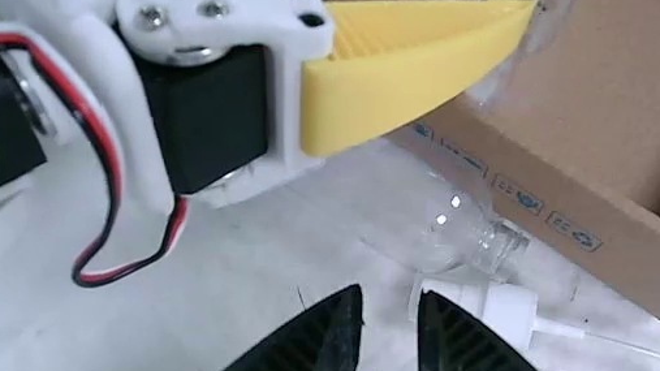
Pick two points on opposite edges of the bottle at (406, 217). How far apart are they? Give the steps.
True size ≈ 3.9 cm
Endpoints: (386, 254), (434, 170)
Size in pixels = √((434 - 386)² + (254 - 170)²) = 97 px
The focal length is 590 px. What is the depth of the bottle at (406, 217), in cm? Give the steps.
Distance from the camera = focal length × true size / size in pixels = 590 × 3.9 / 97 = 23.7 cm
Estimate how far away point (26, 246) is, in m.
0.219
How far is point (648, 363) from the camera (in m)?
0.213
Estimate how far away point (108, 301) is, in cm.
21.3
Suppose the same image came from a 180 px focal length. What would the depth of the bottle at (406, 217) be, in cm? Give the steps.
Distance from the camera = focal length × true size / size in pixels = 180 × 3.9 / 97 = 7.2 cm
